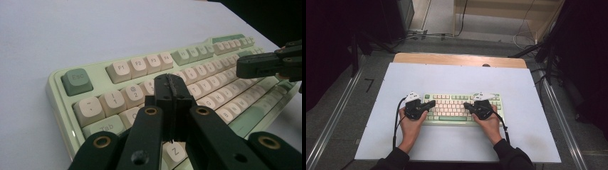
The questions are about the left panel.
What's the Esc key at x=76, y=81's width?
The true width of the Esc key at x=76, y=81 is 2.0 cm.
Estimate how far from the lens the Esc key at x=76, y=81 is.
Measured from the camera, the Esc key at x=76, y=81 is 11.7 cm away.
